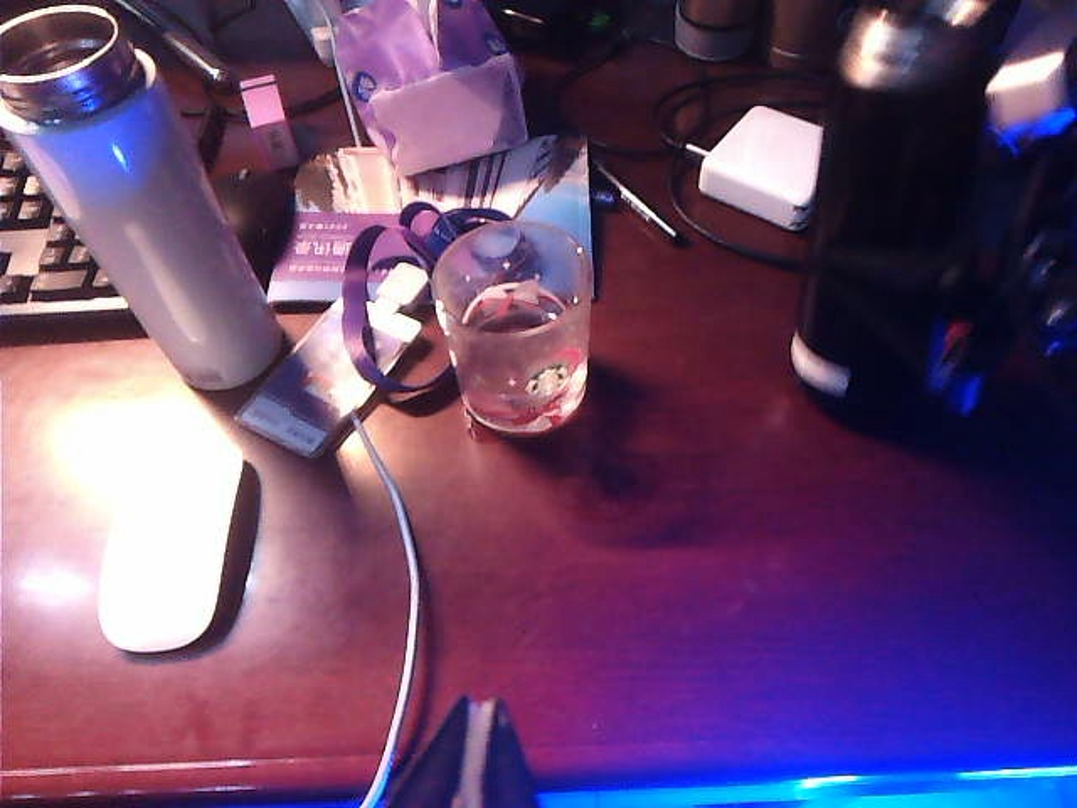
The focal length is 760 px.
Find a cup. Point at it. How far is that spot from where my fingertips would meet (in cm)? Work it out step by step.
Where the fingertips would meet: at (478, 712), depth: about 9.5 cm
Cup: at (514, 281), depth: about 38.1 cm
Ahead = object depth - fingertip depth = 38.1 - 9.5 = 28.6 cm
Right of the fingertips: about -1.0 cm
Down from the fingertips: about -10.0 cm
Total distance = sqrt(ahead^2 + right^2 + down^2) = sqrt(28.6^2 + (-1.0)^2 + (-10.0)^2) = 30.3 cm
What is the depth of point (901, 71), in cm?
28.0
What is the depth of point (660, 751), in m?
0.332
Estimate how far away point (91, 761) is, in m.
0.335
